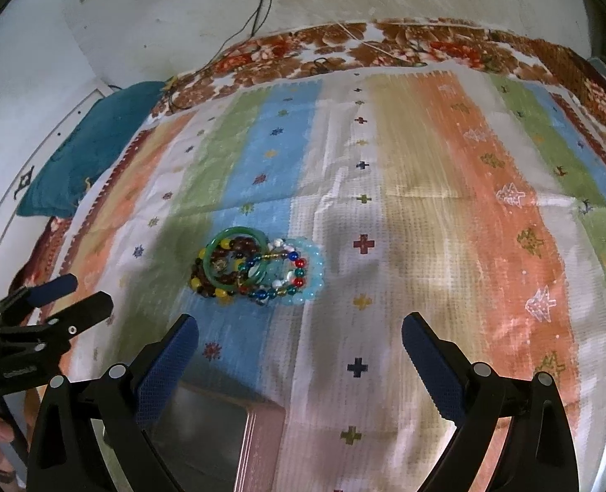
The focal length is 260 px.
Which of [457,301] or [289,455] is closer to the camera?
[289,455]

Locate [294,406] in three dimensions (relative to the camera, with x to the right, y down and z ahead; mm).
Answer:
(-7, 132, 181)

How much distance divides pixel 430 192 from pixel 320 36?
0.671m

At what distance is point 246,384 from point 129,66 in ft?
4.123

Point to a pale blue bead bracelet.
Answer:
(313, 279)

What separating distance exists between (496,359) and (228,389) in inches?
9.44

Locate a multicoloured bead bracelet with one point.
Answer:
(280, 276)

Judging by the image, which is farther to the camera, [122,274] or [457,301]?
[122,274]

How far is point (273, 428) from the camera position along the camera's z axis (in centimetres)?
15.3

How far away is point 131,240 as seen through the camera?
0.356 metres

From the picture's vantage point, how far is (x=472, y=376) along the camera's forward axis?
61 mm

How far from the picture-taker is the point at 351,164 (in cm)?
30.7

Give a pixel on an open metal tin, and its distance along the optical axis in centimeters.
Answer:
(218, 442), 12.0 centimeters

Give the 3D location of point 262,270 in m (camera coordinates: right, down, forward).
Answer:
(-0.040, 0.025, 0.253)

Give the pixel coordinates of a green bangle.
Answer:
[230, 259]

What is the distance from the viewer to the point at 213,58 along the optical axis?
0.707m

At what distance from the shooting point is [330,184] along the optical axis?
29.7 centimetres

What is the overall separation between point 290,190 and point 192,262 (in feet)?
0.498

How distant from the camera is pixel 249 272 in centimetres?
25.7

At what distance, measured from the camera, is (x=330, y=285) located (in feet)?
0.754

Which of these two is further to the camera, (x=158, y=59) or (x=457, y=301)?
(x=158, y=59)
